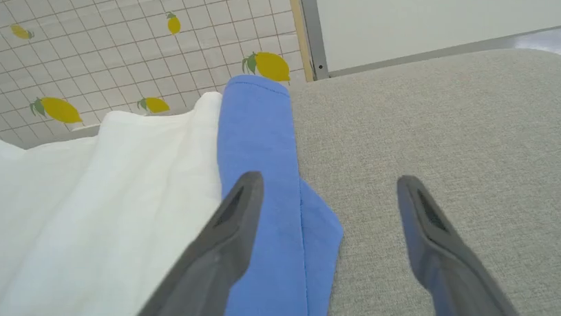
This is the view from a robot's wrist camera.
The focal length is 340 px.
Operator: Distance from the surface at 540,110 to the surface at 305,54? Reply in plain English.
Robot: I get 674 millimetres.
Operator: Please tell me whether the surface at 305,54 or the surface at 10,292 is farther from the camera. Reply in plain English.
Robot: The farther one is the surface at 305,54.
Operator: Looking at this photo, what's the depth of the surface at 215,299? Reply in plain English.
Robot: Somewhere near 73 millimetres.
